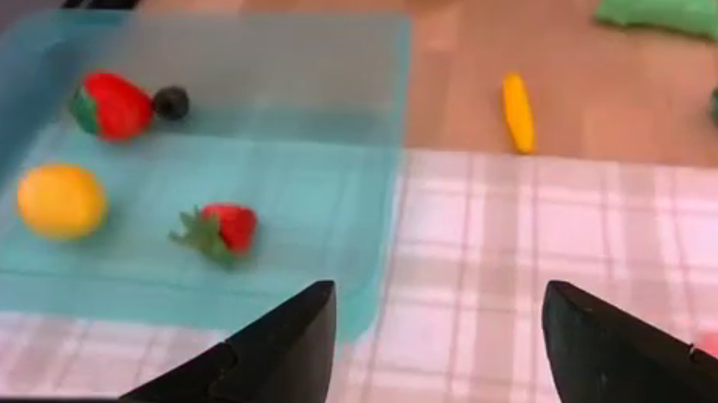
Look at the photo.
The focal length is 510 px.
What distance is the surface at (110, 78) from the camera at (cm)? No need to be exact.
34 centimetres
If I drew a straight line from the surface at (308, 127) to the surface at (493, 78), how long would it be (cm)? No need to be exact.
14 centimetres
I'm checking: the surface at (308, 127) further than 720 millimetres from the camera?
no
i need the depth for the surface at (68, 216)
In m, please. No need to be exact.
0.29 metres
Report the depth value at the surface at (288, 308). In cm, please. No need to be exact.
9 centimetres
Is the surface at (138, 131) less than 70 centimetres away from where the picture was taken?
yes
